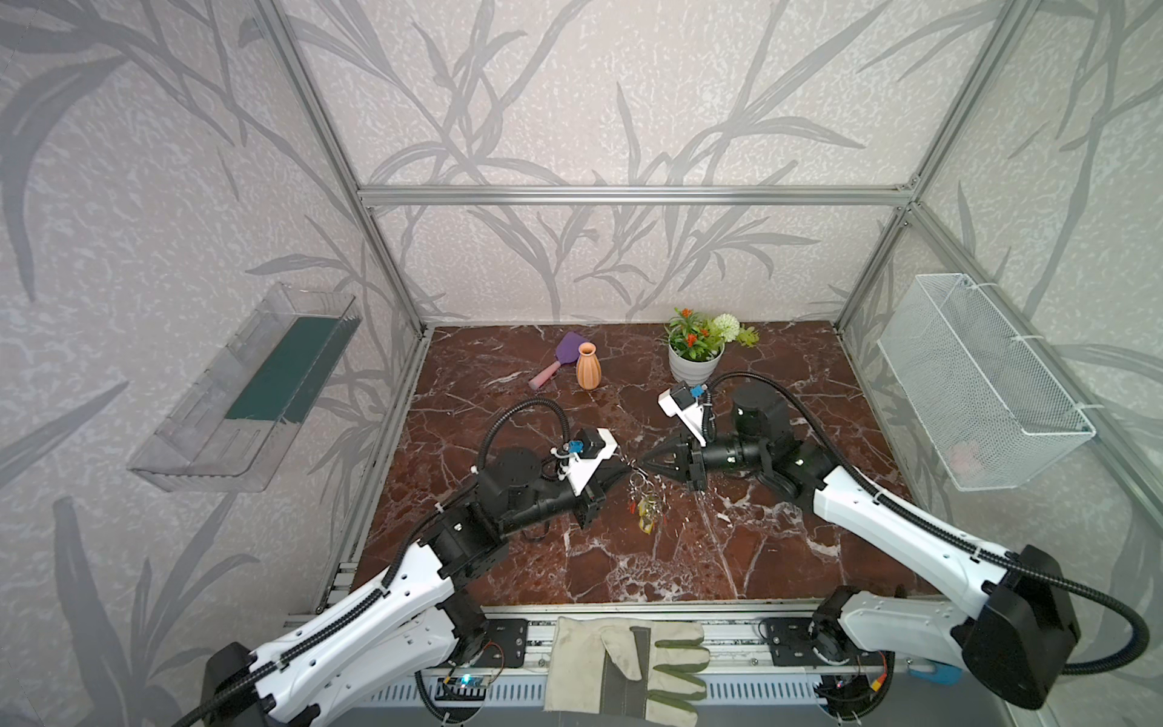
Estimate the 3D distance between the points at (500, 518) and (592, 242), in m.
0.731
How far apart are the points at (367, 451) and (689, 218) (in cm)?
91.9
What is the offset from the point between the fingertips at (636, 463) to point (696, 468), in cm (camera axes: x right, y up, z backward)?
7.9, 0.6, 5.9
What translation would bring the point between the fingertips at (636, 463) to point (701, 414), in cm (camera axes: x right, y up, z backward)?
9.1, 8.0, 3.9
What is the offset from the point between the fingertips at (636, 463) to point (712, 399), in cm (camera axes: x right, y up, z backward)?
10.5, 10.1, 4.1
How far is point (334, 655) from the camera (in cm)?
43.3
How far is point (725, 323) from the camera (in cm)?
101.3
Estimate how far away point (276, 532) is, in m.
0.761
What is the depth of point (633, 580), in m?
0.818
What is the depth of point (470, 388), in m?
1.105
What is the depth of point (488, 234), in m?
1.053
